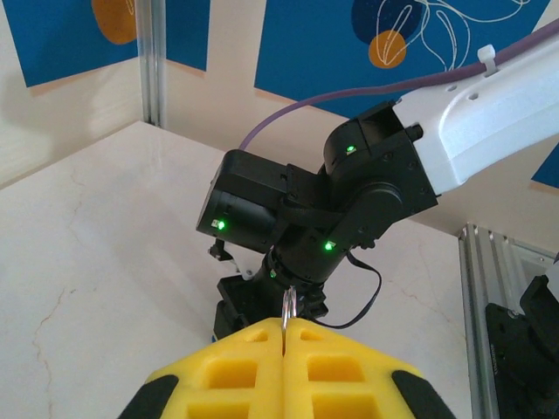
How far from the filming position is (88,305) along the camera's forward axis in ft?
1.303

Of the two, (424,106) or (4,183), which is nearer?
(424,106)

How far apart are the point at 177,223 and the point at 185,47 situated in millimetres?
397

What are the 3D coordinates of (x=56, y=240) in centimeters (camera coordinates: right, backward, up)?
(-30.3, -46.1, -4.3)

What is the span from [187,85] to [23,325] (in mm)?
556

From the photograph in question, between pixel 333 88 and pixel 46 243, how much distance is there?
0.527m

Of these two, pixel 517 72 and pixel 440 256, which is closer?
pixel 517 72

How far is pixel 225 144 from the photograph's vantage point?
2.605 ft

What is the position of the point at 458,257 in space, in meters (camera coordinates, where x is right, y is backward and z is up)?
(0.309, -0.593, -0.084)

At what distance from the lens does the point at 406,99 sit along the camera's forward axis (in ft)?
0.786

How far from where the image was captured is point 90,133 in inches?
26.03

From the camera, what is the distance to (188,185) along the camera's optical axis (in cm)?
61.1

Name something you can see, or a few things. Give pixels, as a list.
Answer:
- keyring (286, 303)

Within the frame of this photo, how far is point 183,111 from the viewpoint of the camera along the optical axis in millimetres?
787

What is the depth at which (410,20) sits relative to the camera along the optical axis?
1.775 ft

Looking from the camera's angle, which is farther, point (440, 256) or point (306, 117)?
point (306, 117)

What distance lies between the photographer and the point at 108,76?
655 mm

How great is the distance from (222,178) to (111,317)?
25.9 cm
